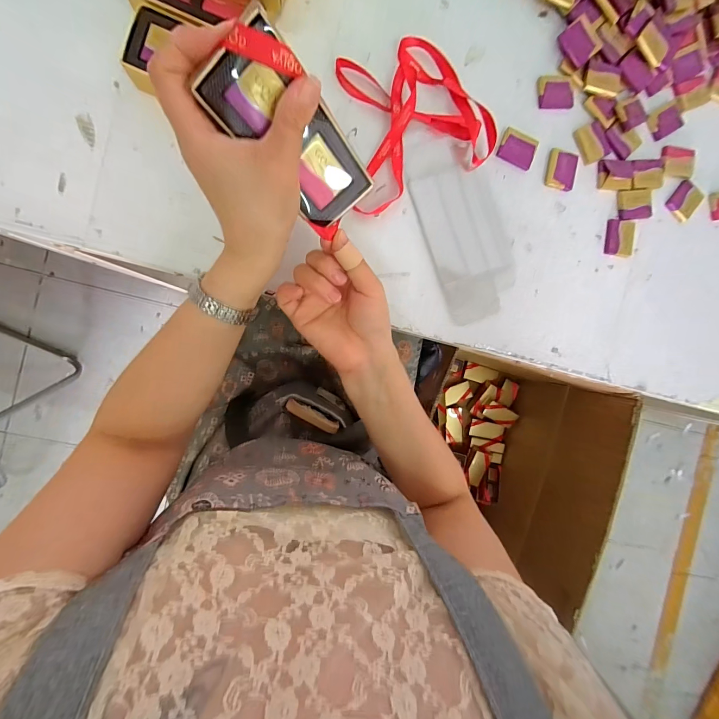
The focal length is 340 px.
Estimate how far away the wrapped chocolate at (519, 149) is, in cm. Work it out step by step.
Endpoints: (499, 140), (534, 157)
Actual span ≈ 4.1 cm
Span in pixels = √((534 − 499)² + (157 − 140)²) = 39 px
Distance = focal length × actual span ÷ span in pixels = 340 × 4.1 ÷ 39 = 35.7 cm
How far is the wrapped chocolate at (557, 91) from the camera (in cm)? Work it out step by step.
Endpoints: (537, 93), (574, 93)
Actual span ≈ 4.1 cm
Span in pixels = 574 − 537 = 37 px
Distance = focal length × actual span ÷ span in pixels = 340 × 4.1 ÷ 37 = 37.7 cm
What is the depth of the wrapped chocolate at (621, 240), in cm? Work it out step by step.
Endpoints: (618, 218), (618, 257)
Actual span ≈ 4.3 cm
Span in pixels = 257 − 218 = 39 px
Distance = focal length × actual span ÷ span in pixels = 340 × 4.3 ÷ 39 = 37.5 cm
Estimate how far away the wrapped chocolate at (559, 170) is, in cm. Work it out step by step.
Endpoints: (565, 151), (556, 190)
Actual span ≈ 4.4 cm
Span in pixels = √((565 − 556)² + (190 − 151)²) = 40 px
Distance = focal length × actual span ÷ span in pixels = 340 × 4.4 ÷ 40 = 37.4 cm
